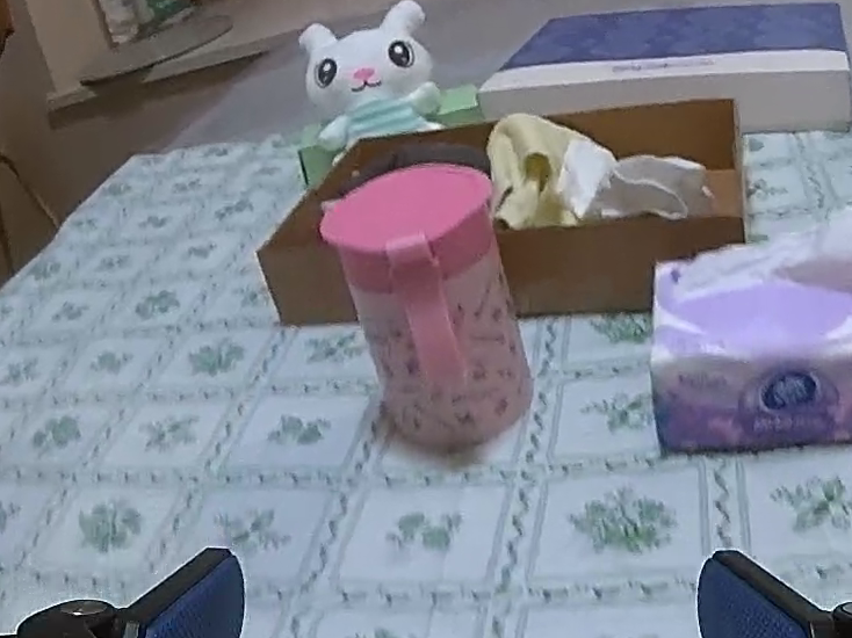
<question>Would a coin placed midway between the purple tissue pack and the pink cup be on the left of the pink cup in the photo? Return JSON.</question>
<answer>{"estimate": "no"}</answer>
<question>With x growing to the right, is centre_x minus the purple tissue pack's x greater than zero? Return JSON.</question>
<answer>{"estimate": "no"}</answer>
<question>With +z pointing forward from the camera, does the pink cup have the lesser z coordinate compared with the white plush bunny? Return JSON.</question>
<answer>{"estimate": "yes"}</answer>
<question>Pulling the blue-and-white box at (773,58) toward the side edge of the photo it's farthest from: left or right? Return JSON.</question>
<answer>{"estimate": "left"}</answer>
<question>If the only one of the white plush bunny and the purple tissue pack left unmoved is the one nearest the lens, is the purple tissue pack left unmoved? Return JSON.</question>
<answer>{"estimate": "yes"}</answer>
